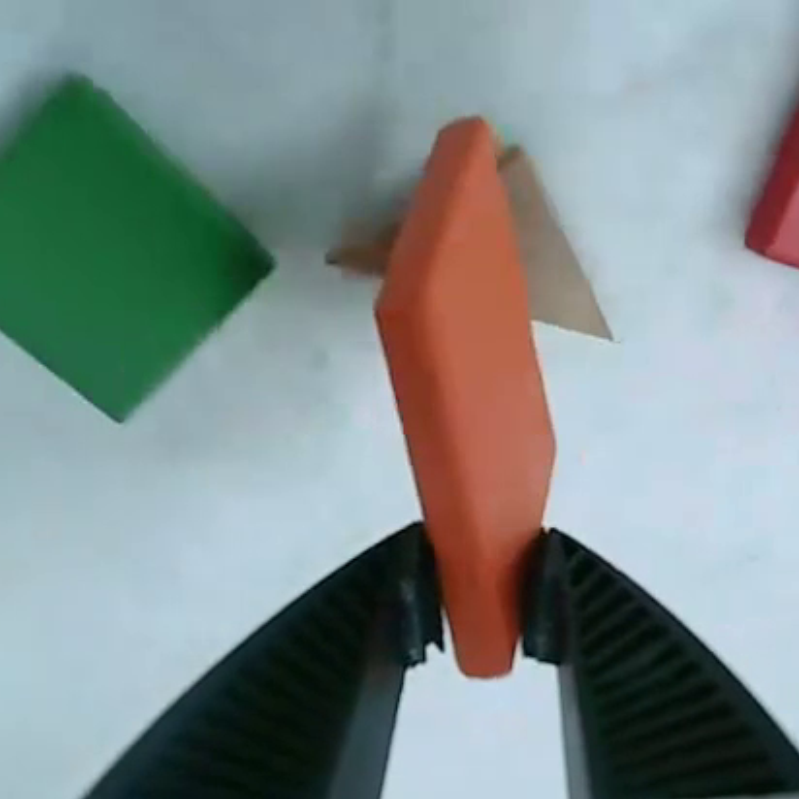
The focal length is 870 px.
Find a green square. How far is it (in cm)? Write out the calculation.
Position in the image: (84, 243)
Edges: (10, 338), (178, 165)
Span in pixels = √((178 − 10)² + (338 − 165)²) = 241 px
Physical span ≈ 4.0 cm
Distance from the camera = focal length × physical span / span in pixels = 870 × 4.0 / 241 = 14.4 cm
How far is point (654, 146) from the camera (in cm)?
15.8
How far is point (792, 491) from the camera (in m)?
0.188
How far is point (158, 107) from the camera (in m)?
0.141
